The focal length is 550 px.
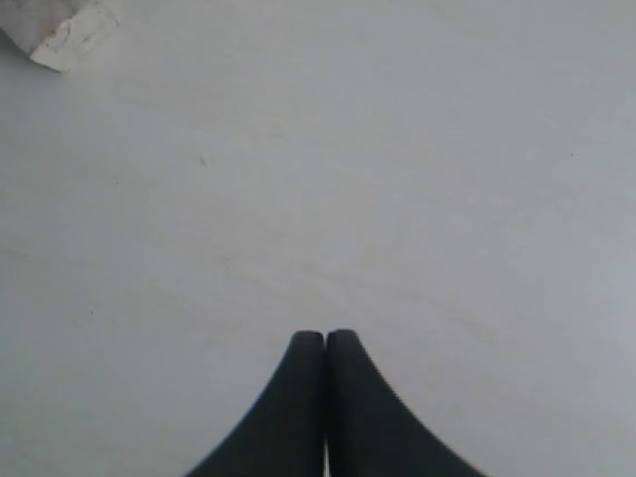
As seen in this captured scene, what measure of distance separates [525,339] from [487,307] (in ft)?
0.093

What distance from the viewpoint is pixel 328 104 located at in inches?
11.41

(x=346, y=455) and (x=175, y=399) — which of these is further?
(x=175, y=399)

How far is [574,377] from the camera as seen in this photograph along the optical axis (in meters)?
0.313

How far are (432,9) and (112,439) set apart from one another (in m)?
0.285

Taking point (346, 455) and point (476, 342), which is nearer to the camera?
point (346, 455)

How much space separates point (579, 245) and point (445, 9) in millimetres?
147

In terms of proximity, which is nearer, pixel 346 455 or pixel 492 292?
pixel 346 455

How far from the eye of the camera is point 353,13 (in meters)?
0.285

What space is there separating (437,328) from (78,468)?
20.8cm

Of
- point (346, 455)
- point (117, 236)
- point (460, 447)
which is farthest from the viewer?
point (460, 447)

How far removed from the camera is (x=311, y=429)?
81 millimetres

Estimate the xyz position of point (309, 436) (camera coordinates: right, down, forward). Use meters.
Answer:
(-0.001, 0.028, 0.079)

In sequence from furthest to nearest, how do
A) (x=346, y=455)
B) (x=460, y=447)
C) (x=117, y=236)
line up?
(x=460, y=447), (x=117, y=236), (x=346, y=455)

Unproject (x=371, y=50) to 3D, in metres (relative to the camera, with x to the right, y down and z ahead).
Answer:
(0.028, -0.099, 0.288)

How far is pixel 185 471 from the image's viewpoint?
30.8 cm

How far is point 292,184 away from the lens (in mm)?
294

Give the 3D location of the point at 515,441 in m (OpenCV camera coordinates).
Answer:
(0.110, 0.113, 0.315)

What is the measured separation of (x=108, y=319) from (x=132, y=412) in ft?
0.172

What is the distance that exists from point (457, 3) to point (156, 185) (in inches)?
7.26

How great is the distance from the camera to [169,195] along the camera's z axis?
291 mm

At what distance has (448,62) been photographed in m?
0.290

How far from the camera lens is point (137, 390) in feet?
0.991
